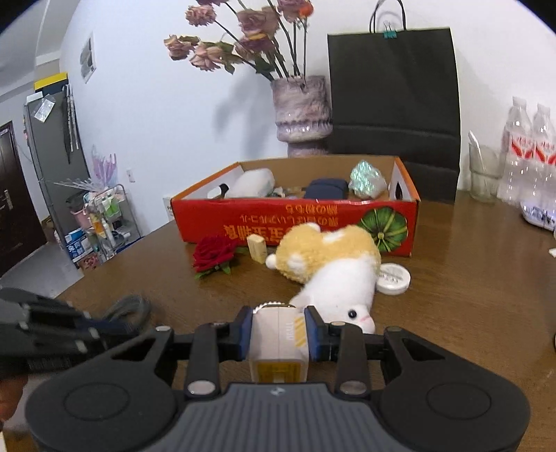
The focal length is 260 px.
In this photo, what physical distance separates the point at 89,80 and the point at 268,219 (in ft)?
6.76

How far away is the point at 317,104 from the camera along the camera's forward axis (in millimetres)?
466

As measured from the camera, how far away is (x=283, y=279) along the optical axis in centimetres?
27.5

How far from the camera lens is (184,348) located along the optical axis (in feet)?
0.28

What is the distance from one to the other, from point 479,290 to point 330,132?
0.43m

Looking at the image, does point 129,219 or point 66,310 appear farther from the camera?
point 129,219

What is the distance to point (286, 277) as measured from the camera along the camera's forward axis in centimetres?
27.4

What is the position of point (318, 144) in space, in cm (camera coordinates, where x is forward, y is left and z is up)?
(51.7, -8.2, 22.7)

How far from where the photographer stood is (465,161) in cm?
41.3

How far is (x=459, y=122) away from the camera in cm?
30.5

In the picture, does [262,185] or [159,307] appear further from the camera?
[262,185]

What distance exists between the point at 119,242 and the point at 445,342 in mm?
1845

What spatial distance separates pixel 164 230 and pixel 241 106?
1.550ft

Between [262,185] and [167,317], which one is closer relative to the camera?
[167,317]

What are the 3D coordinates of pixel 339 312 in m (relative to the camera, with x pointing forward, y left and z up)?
(0.171, -0.041, -0.043)

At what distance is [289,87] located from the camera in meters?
0.45

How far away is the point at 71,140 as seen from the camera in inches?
67.51

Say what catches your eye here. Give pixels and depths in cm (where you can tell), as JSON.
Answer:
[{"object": "red cardboard box", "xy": [295, 219]}, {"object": "plush toy", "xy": [330, 267], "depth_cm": 20.0}, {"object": "white charger block", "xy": [278, 342], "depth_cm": 10.8}]
